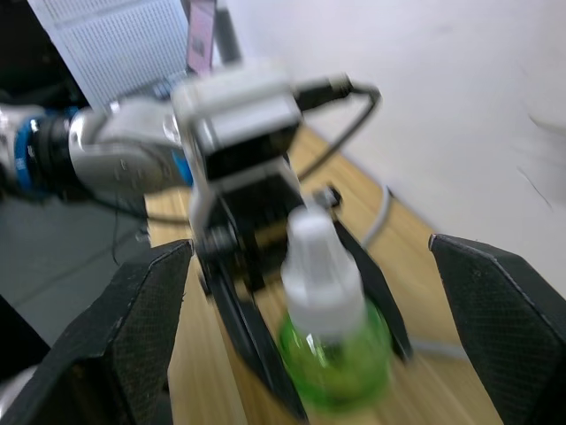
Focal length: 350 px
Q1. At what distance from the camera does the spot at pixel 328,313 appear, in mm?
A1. 113

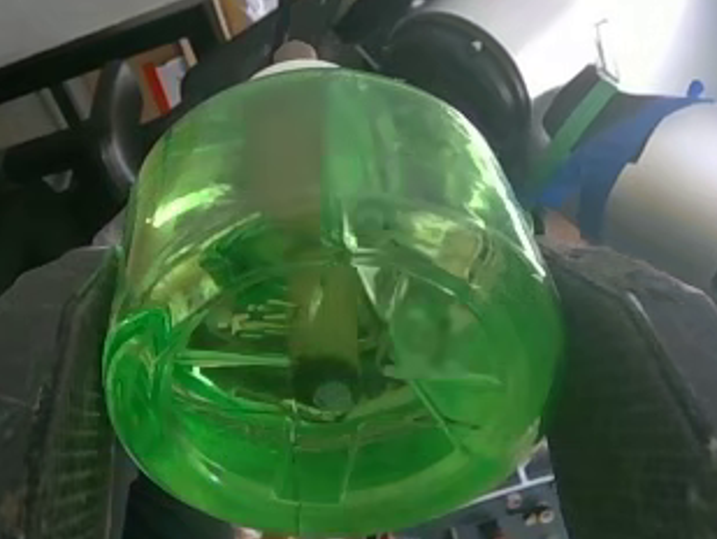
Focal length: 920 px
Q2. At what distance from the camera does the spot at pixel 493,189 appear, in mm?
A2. 92

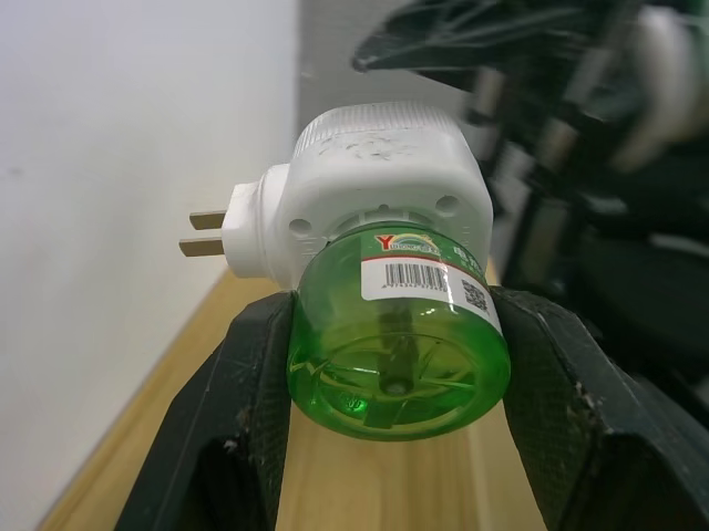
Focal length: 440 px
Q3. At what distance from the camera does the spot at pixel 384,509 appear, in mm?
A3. 254

